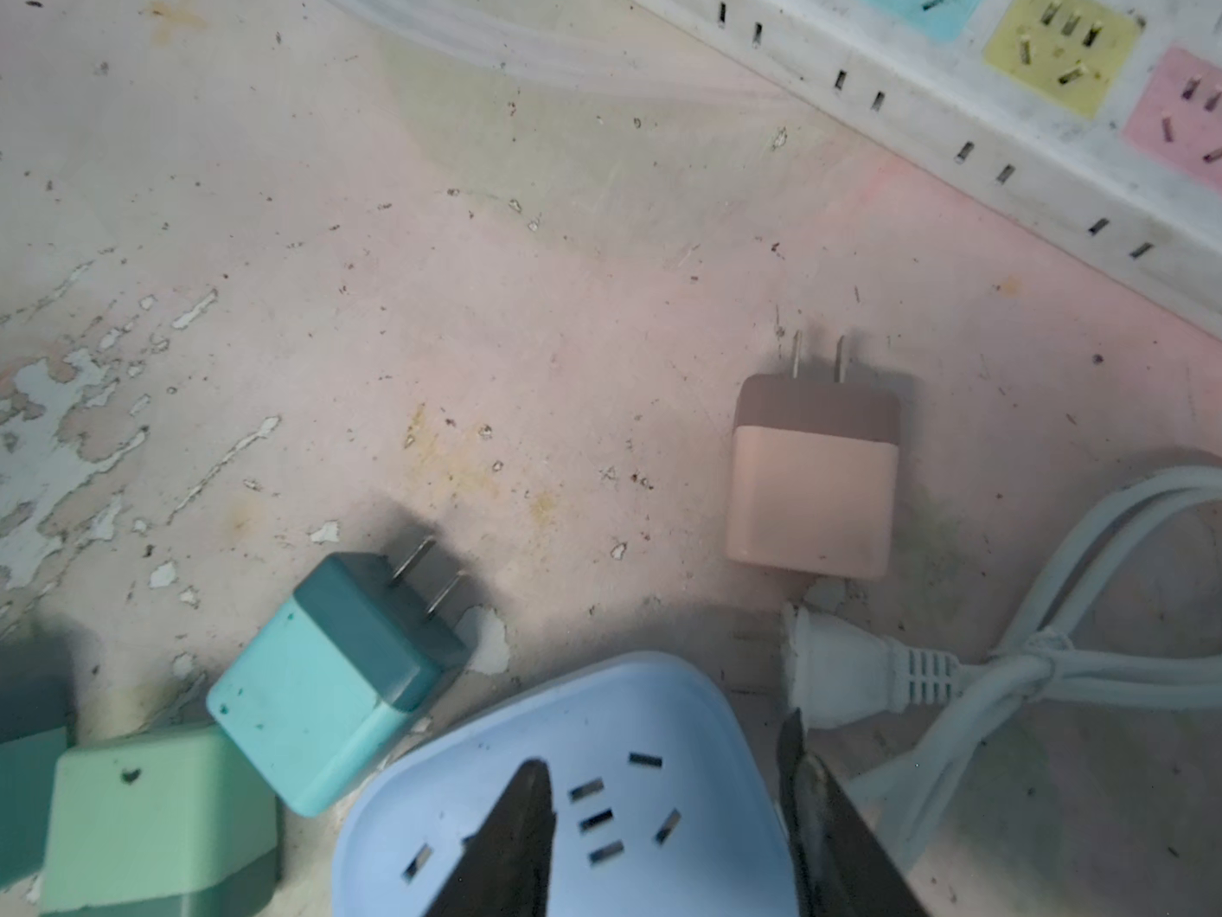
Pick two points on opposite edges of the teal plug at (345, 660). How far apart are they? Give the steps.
True size ≈ 4.2 cm
Edge pixels: (283, 604), (413, 720)
Size in the image = sqrt((413 - 283)^2 + (720 - 604)^2) = 174 px
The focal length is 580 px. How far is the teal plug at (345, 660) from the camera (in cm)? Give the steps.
Depth = focal length * true size / size in the image = 580 * 4.2 / 174 = 14.0 cm
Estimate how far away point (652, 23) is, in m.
0.21
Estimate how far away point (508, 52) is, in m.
0.21
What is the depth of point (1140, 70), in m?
0.16
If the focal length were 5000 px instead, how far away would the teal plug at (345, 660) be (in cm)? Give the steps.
Depth = focal length * true size / size in the image = 5000 * 4.2 / 174 = 120.7 cm
